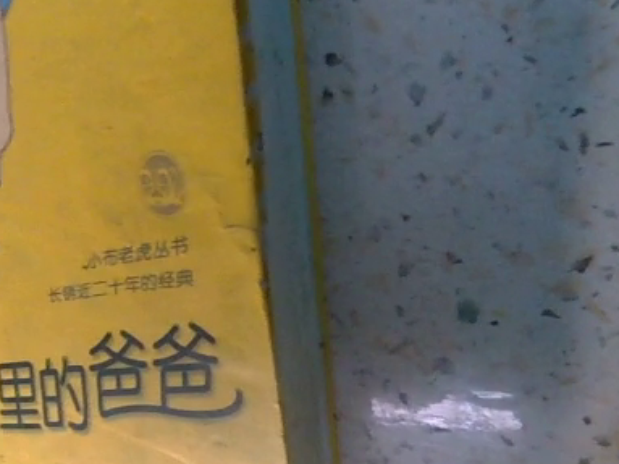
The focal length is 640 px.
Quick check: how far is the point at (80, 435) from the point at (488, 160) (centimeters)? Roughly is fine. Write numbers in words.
Nine centimetres
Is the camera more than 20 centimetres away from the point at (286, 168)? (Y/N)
N
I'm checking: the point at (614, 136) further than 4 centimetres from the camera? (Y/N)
Y
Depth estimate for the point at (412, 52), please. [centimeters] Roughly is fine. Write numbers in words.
Nine centimetres
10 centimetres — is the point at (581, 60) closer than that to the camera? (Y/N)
Y
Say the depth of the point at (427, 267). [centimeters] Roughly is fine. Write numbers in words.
Ten centimetres
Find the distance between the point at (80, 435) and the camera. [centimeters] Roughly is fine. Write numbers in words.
Twelve centimetres
